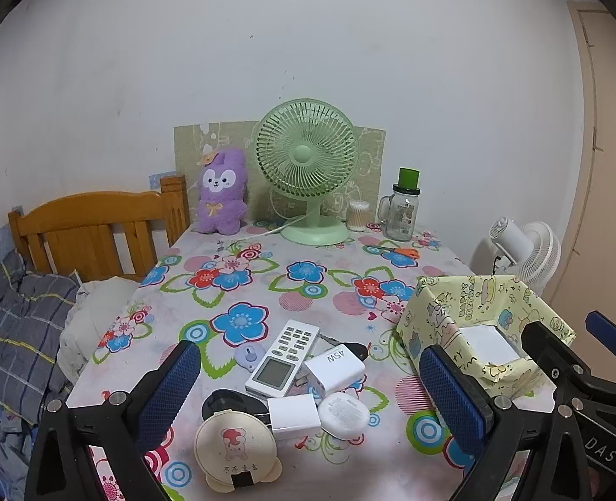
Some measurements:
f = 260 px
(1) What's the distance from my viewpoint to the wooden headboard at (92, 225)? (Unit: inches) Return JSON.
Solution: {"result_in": 26.0}
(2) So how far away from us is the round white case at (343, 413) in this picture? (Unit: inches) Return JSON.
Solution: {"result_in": 8.4}
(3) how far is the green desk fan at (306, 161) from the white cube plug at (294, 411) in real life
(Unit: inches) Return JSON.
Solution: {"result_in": 16.8}
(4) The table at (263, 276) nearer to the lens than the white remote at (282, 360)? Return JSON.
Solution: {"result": false}
